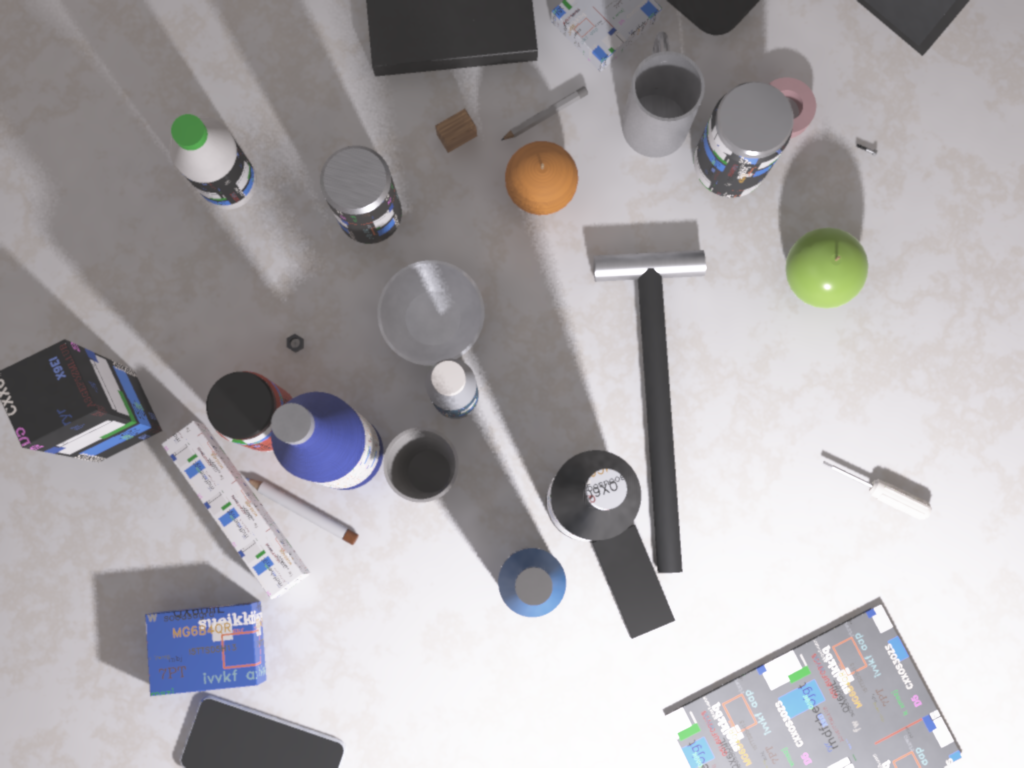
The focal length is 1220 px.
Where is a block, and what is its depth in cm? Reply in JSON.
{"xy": [456, 130], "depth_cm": 123.0}
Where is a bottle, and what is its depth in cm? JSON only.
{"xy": [326, 441], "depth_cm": 99.0}
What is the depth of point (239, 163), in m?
1.178
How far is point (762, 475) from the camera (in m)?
1.217
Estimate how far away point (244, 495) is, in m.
1.169
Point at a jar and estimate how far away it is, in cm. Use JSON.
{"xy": [245, 408], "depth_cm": 109.9}
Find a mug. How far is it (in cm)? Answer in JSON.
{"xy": [664, 97], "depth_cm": 126.4}
